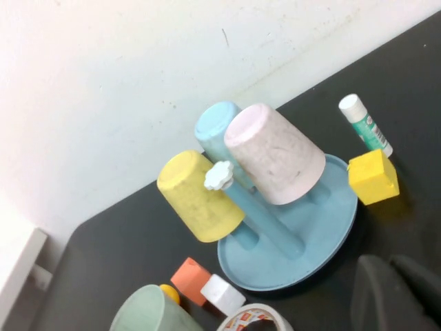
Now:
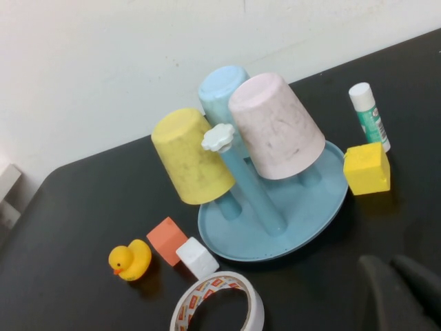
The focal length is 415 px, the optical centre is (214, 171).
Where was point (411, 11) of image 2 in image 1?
[389, 12]
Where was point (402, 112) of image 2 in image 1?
[397, 113]
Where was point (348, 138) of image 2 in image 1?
[350, 148]
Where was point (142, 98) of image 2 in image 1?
[147, 143]
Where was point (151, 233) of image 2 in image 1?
[175, 276]
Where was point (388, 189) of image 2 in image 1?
[397, 193]
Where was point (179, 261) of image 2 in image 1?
[205, 301]
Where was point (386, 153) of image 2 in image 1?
[389, 157]
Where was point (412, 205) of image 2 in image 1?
[424, 206]
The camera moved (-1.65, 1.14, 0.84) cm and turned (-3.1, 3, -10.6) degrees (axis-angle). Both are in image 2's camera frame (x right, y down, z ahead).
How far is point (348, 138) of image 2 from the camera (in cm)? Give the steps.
Same point in image 1: (350, 148)
Lens distortion: small
Without the rotation = (350, 148) rotated by (3.1, -3, 10.6) degrees = (331, 149)
Disparity in x = 331 - 348 = -17 px
Pixels from centre = 331 - 214 = 117 px
Depth = (focal length * move right - pixels from centre * move ahead) / disparity = (415 * (-1.65) - 117 * 0.84) / (-17) = (-684.75 - 98.28) / (-17) = -783.03 / (-17) = 46.1 cm
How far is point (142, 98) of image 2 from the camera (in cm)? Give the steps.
Same point in image 1: (147, 143)
Lens distortion: small
Without the rotation = (147, 143) rotated by (3.1, -3, 10.6) degrees = (133, 106)
Disparity in x = 133 - 142 = -9 px, too small to triangulate
Estimated depth ≈ 64.0 cm
